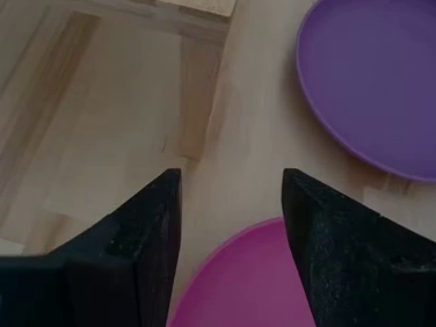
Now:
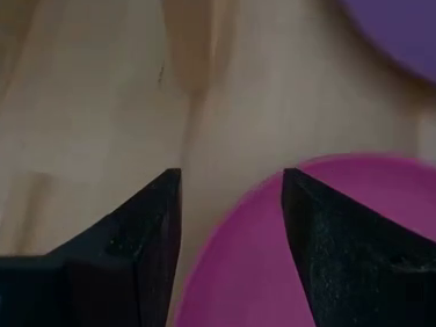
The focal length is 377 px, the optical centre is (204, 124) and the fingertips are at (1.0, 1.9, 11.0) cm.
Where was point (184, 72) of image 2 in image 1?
[186, 144]
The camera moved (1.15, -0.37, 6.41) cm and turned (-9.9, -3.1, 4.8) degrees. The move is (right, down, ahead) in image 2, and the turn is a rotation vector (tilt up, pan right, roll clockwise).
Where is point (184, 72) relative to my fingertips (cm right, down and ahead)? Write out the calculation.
Match in image 1: (186, 144)
Lens distortion: small
Corrected for the turn = (186, 144) rotated by (9.9, 3.1, -4.8) degrees = (205, 79)
Disparity in x = 205 - 184 = 21 px
Pixels from centre = 205 - 204 = 1 px
Depth = (focal length * move right - pixels from centre * move ahead) / disparity = (377 * 1.15 - 1 * 6.41) / 21 = (433.55 - 6.41) / 21 = 427.14 / 21 = 20.3 cm
Right of the camera = (x - centre x) * depth / focal length = (184 - 204) * 20.3 / 377 = -1.1 cm
Down from the camera = (y - centre y) * depth / focal length = (72 - 124) * 20.3 / 377 = -2.8 cm
From the fingertips = (right, down, depth) - fingertips = (-1.1, -2.8, 20.3) - (1.0, 1.9, 11.0) = (-2.1, -4.7, 9.3) cm
Between the fingers? no
